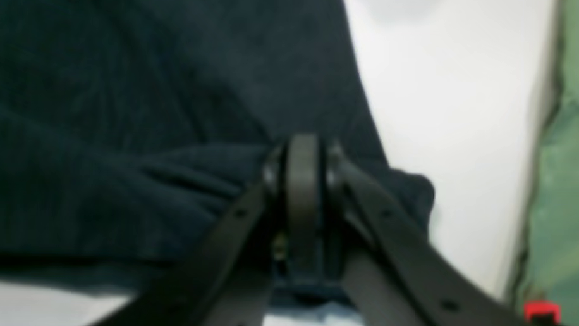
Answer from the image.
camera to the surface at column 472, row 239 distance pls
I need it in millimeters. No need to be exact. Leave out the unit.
214
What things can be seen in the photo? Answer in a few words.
Dark cloth, black gripper, green item with red spot
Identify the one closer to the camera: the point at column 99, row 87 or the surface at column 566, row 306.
point at column 99, row 87
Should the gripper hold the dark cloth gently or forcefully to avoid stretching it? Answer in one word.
Gently
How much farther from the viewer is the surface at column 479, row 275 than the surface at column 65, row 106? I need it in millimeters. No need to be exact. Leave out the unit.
40
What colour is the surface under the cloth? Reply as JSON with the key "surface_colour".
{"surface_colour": "white"}
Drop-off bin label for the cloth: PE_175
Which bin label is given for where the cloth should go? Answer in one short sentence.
The cloth should go to the bin labelled PE_175.
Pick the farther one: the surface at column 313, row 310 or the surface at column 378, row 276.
surface at column 313, row 310
